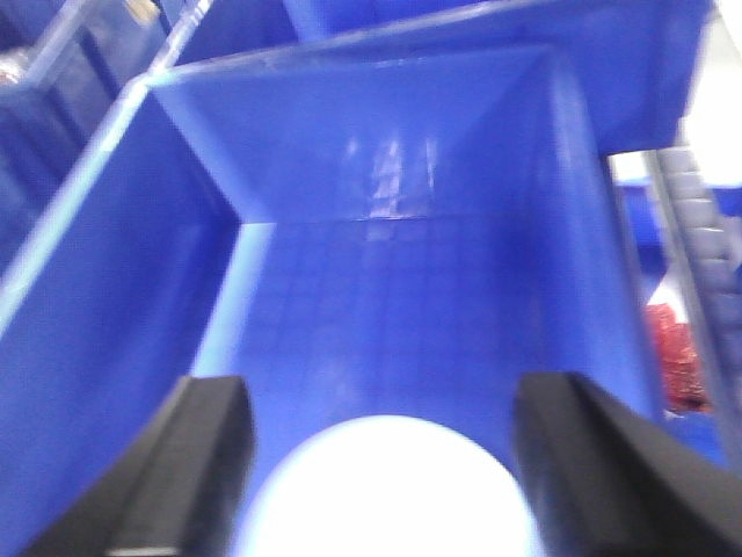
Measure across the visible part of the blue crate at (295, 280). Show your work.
Real size: about 30.0 cm
Endpoints: (259, 71), (322, 428)
Size in pixels = sqrt((322 - 259)^2 + (428 - 71)^2) = 363 px
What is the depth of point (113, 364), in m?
0.441
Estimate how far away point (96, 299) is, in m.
0.430
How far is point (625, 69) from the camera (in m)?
0.477
